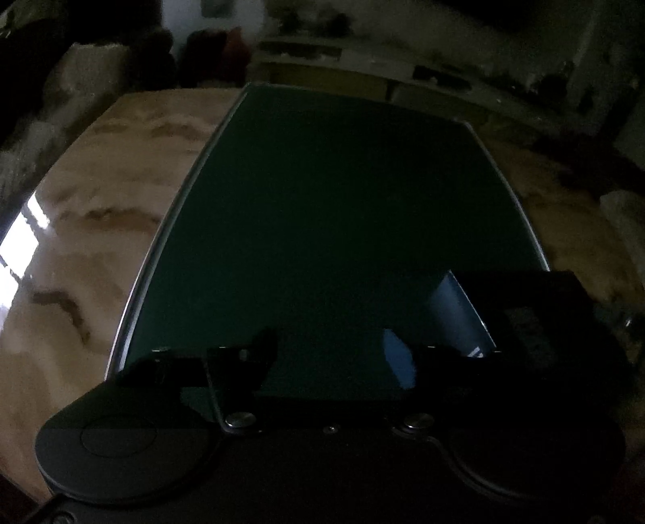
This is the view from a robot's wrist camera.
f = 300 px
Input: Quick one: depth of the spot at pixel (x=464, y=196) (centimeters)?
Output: roughly 46.1cm
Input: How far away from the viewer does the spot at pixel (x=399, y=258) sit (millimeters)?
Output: roughly 359mm
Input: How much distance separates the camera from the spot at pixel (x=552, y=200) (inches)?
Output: roughly 22.3in
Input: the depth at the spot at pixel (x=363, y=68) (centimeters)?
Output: roughly 155.0cm
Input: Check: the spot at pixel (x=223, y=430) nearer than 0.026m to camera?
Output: no
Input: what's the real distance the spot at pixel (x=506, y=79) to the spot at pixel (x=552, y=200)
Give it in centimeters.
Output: roughly 167.9cm
